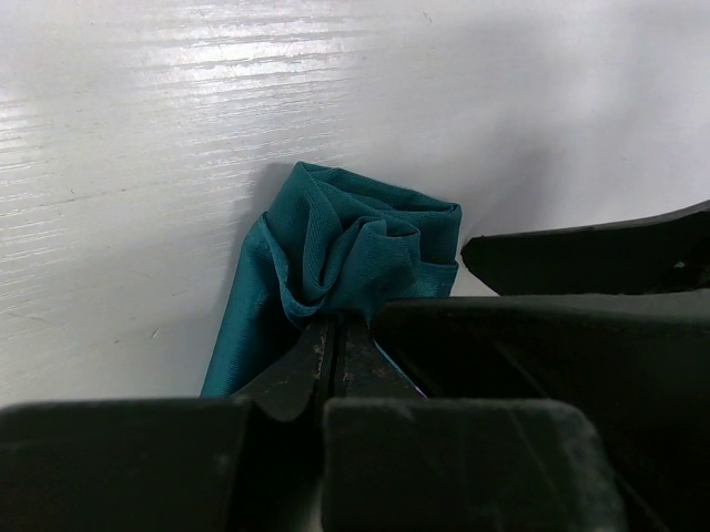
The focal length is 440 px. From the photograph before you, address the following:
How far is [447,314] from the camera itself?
0.103m

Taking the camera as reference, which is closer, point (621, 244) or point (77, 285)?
point (77, 285)

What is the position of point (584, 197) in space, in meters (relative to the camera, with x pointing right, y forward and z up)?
(0.114, 0.217, 0.037)

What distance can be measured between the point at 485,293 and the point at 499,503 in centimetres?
18.0

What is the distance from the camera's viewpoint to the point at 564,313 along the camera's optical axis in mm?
87

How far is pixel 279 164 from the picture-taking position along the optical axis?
5.23 inches

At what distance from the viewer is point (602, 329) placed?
0.082 m

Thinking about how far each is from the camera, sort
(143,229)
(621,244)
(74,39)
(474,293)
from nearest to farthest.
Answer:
1. (74,39)
2. (143,229)
3. (621,244)
4. (474,293)

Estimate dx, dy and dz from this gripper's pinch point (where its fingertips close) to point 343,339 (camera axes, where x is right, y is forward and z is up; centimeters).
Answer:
(0.2, -3.8, -0.1)

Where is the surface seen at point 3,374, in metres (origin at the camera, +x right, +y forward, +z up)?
(-0.094, 0.114, -0.027)

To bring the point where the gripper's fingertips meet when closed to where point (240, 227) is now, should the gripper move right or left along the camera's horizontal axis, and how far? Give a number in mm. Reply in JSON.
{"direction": "left", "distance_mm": 30}

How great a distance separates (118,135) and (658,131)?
0.257 m

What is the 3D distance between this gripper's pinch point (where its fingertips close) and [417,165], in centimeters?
6.3

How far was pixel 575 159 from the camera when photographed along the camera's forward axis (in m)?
0.203

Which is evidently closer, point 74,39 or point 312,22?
point 74,39

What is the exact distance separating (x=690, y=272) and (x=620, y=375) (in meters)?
0.090

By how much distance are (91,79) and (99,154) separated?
0.018 metres

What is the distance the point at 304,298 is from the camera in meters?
0.126

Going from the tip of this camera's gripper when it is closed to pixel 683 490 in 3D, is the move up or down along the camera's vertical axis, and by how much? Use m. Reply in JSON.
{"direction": "down", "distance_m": 0.026}

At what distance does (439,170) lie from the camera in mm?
165

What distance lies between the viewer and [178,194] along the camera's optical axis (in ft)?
0.398

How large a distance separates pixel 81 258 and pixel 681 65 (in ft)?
0.930

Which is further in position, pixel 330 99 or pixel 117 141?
pixel 330 99

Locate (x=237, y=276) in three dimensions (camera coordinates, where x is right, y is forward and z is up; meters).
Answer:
(-0.036, 0.132, -0.001)

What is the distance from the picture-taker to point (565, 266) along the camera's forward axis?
0.164m

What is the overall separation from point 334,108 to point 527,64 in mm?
87

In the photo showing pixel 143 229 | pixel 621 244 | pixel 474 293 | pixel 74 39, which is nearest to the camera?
pixel 74 39
